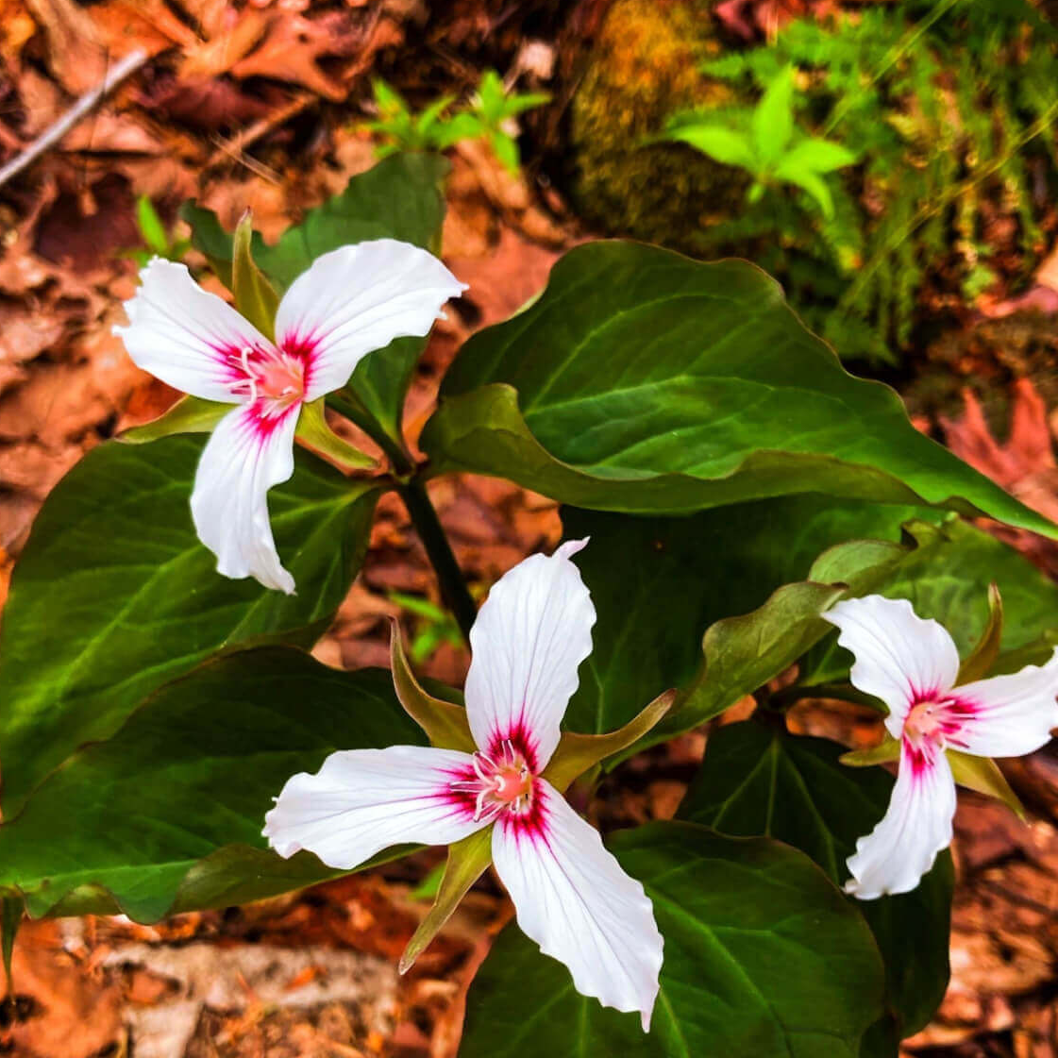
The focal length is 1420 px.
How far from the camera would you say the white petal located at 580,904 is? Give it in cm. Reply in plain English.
The white petal located at 580,904 is at a depth of 31.1 cm.
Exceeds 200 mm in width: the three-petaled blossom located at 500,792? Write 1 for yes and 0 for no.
0
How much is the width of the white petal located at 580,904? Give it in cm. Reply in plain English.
The true width of the white petal located at 580,904 is 2.5 cm.
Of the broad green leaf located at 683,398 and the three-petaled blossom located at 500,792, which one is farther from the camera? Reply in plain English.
Of the three-petaled blossom located at 500,792 and the broad green leaf located at 683,398, the one farther from the camera is the broad green leaf.
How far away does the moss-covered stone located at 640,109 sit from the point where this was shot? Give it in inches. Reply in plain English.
Looking through the camera, the moss-covered stone located at 640,109 is about 25.6 in away.
